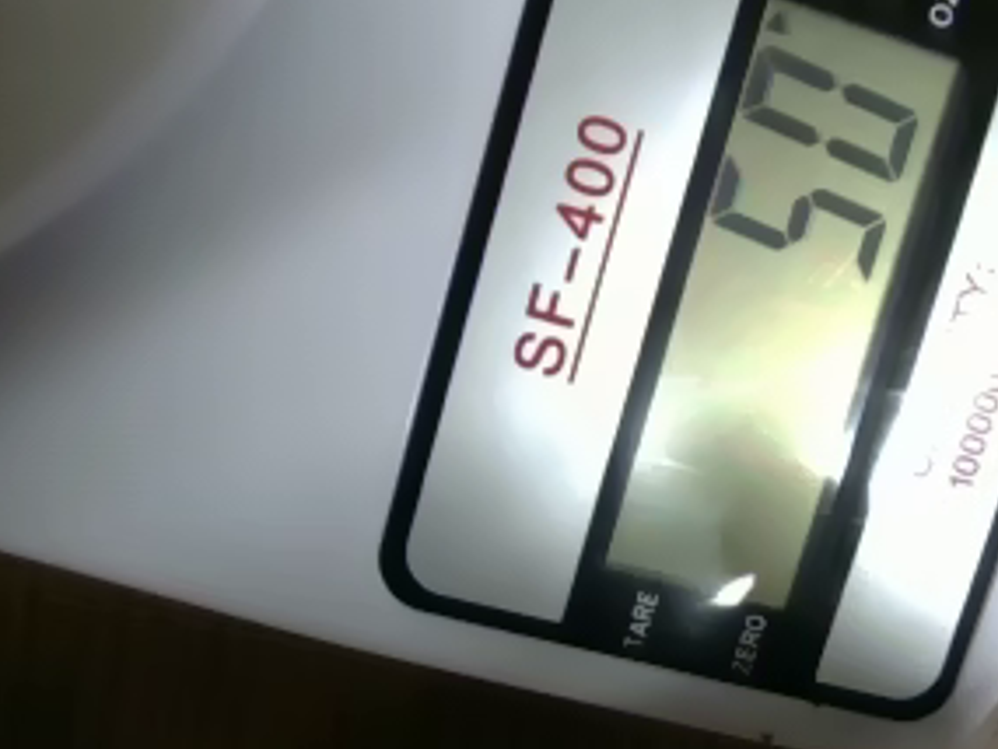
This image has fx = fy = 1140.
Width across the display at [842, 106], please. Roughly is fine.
2 cm
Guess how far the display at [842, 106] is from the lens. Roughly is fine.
10 cm
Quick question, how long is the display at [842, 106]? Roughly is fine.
5 cm
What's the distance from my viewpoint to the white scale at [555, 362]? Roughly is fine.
10 cm
